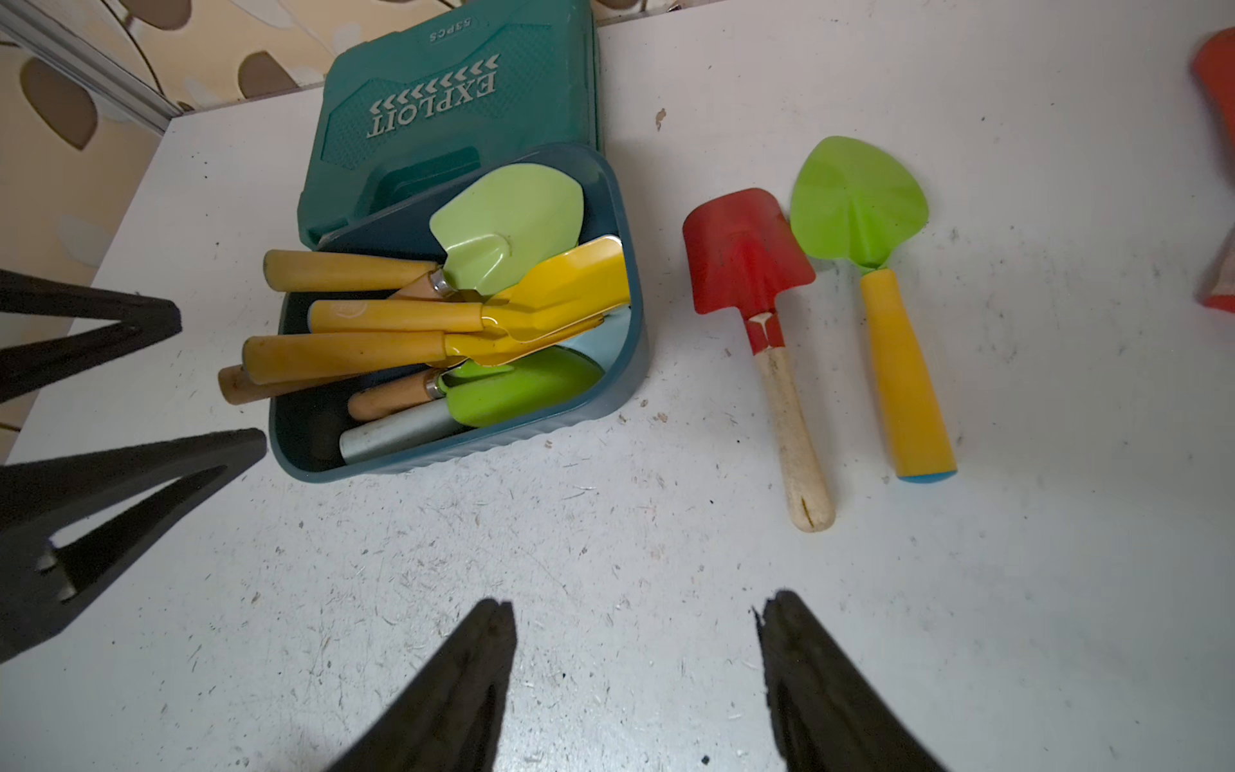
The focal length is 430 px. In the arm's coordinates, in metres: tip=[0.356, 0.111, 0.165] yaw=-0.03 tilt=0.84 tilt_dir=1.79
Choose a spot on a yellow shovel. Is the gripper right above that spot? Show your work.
Yellow shovel: at (576, 285)
Where the gripper would land: (705, 577)
Error right in the picture: about -0.070 m
Error up in the picture: about 0.161 m
Picture right, in the arm's axes = (cos(yaw), sin(yaw)) = (cos(-0.03), sin(-0.03)) = (1.000, -0.030)
Picture up, in the arm's axes = (-sin(yaw), cos(yaw)) = (0.030, 1.000)
Move = error right * picture right + error up * picture up = -0.070 * (1.000, -0.030) + 0.161 * (0.030, 1.000) = (-0.065, 0.163) m
Target = tip + move = (0.356, 0.111) + (-0.065, 0.163) = (0.291, 0.274) m
Distance to move = sqrt((-0.065)^2 + 0.163^2) = 0.175 m
Lined up (within 0.02 m)? 0.175 >= 0.02, so no
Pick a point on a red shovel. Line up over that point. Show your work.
Red shovel: at (743, 253)
Where the gripper would land: (705, 577)
Error right in the picture: about 0.034 m
Error up in the picture: about 0.169 m
Picture right, in the arm's axes = (cos(yaw), sin(yaw)) = (cos(-0.03), sin(-0.03)) = (1.000, -0.030)
Picture up, in the arm's axes = (-sin(yaw), cos(yaw)) = (0.030, 1.000)
Move = error right * picture right + error up * picture up = 0.034 * (1.000, -0.030) + 0.169 * (0.030, 1.000) = (0.039, 0.168) m
Target = tip + move = (0.356, 0.111) + (0.039, 0.168) = (0.395, 0.279) m
Distance to move = sqrt(0.039^2 + 0.168^2) = 0.172 m
Lined up before moving (within 0.02 m)? 0.172 >= 0.02, so no
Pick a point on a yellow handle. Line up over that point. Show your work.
Yellow handle: at (920, 443)
Where the gripper would land: (705, 577)
Error right in the picture: about 0.107 m
Error up in the picture: about 0.059 m
Picture right, in the arm's axes = (cos(yaw), sin(yaw)) = (cos(-0.03), sin(-0.03)) = (1.000, -0.030)
Picture up, in the arm's axes = (-sin(yaw), cos(yaw)) = (0.030, 1.000)
Move = error right * picture right + error up * picture up = 0.107 * (1.000, -0.030) + 0.059 * (0.030, 1.000) = (0.109, 0.056) m
Target = tip + move = (0.356, 0.111) + (0.109, 0.056) = (0.465, 0.167) m
Distance to move = sqrt(0.109^2 + 0.056^2) = 0.123 m
Lined up before moving (within 0.02 m)? 0.123 >= 0.02, so no
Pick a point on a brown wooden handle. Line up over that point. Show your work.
Brown wooden handle: at (812, 510)
Where the gripper would land: (705, 577)
Error right in the picture: about 0.056 m
Error up in the picture: about 0.032 m
Picture right, in the arm's axes = (cos(yaw), sin(yaw)) = (cos(-0.03), sin(-0.03)) = (1.000, -0.030)
Picture up, in the arm's axes = (-sin(yaw), cos(yaw)) = (0.030, 1.000)
Move = error right * picture right + error up * picture up = 0.056 * (1.000, -0.030) + 0.032 * (0.030, 1.000) = (0.057, 0.030) m
Target = tip + move = (0.356, 0.111) + (0.057, 0.030) = (0.413, 0.141) m
Distance to move = sqrt(0.057^2 + 0.030^2) = 0.064 m
Lined up before moving (within 0.02 m)? 0.064 >= 0.02, so no
